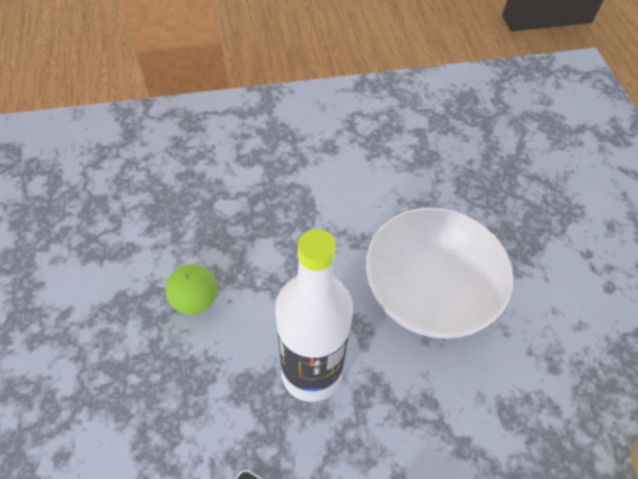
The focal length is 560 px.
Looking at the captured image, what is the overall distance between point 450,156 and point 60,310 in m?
0.617

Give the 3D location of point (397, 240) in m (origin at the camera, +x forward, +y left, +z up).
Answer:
(0.783, -0.110, -0.002)

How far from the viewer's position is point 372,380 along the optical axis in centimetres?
70.1

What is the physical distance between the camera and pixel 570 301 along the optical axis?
2.516 ft

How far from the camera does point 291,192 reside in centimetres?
85.7

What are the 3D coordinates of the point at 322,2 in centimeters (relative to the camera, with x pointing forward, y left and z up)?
(245.2, -1.8, 103.0)

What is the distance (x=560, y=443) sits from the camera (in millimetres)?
664

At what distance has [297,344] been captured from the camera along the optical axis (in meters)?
0.539

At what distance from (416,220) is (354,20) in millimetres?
1846

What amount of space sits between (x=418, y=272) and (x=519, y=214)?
0.637 ft

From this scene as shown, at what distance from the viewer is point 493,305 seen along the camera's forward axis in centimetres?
72.3

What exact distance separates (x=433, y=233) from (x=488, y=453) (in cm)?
29.6

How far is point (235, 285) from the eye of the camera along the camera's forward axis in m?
0.768

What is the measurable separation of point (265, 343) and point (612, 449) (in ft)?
1.445

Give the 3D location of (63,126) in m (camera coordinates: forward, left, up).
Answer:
(0.916, 0.411, 0.181)

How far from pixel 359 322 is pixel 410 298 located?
0.080m

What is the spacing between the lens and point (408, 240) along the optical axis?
790 mm

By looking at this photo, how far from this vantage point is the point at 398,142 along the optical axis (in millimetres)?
917
